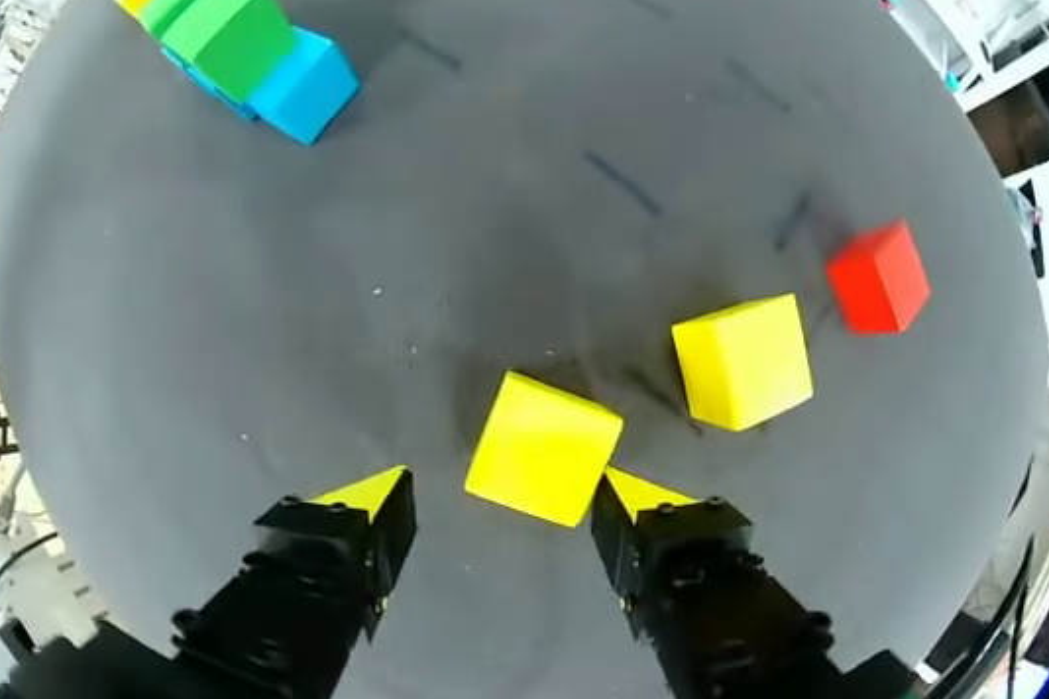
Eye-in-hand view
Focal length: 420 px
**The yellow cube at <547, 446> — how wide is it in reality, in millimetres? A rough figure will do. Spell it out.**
Thirty-one millimetres

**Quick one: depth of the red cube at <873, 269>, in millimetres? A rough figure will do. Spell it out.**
One hundred one millimetres

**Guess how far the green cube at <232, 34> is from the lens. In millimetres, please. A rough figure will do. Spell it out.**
Seventy-five millimetres

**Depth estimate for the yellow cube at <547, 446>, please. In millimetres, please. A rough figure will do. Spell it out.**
Ninety-three millimetres

